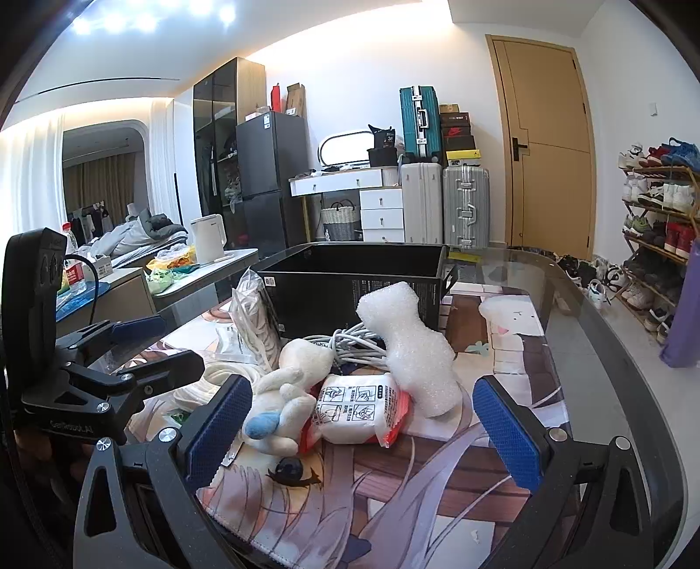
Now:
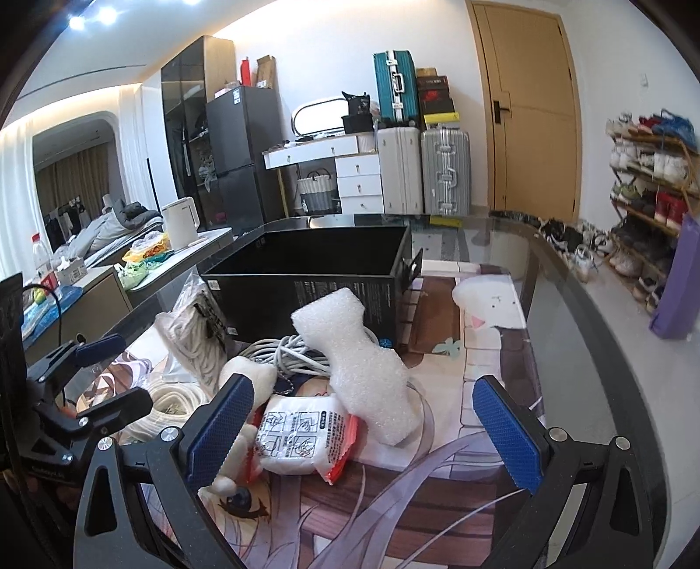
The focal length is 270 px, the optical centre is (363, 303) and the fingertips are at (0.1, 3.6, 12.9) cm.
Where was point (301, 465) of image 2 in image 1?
[361, 429]
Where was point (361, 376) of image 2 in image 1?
[417, 351]
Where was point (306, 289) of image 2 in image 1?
[362, 286]
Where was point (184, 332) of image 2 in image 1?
[252, 310]
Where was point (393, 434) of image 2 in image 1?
[442, 404]
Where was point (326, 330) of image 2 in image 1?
[389, 312]
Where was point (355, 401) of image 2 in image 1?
[411, 372]
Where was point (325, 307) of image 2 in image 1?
[389, 293]
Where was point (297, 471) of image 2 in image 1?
[354, 438]
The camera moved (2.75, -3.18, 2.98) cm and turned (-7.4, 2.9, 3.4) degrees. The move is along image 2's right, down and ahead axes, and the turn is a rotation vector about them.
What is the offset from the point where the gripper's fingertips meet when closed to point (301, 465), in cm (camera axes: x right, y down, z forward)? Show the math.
In image 1: (361, 429)
Lens distortion: too large to triangulate
Depth by eye ≈ 12.0 cm
Right of the camera ≈ -3.3 cm
Down from the camera ≈ 8.4 cm
Offset = (right, down, depth) - fingertips = (-3.3, 8.4, 12.0) - (0.1, 3.6, 12.9) = (-3.4, 4.8, -0.9) cm
If I closed now, would that point be between the fingertips? no
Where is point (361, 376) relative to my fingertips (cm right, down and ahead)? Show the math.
In image 1: (417, 351)
Lens distortion: small
Corrected for the turn = (417, 351) rotated by (7.4, -2.9, -3.4) degrees = (404, 313)
Parallax in y = 313 - 376 = -63 px
Pixels from centre = 313 - 303 = 10 px
Depth = (focal length · move down - pixels from centre · move ahead) / parallax = (270 · (-3.18) - 10 · 2.98) / (-63) = (-858.6 - 29.8) / (-63) = -888.4 / (-63) = 14.1 cm
Right of the camera = (x - centre x) · depth / focal length = (361 - 363) · 14.1 / 270 = -0.1 cm
Down from the camera = (y - centre y) · depth / focal length = (376 - 303) · 14.1 / 270 = 3.8 cm
Offset = (right, down, depth) - fingertips = (-0.1, 3.8, 14.1) - (0.1, 3.6, 12.9) = (-0.2, 0.2, 1.2) cm
If I closed now, would that point be between the fingertips? maybe
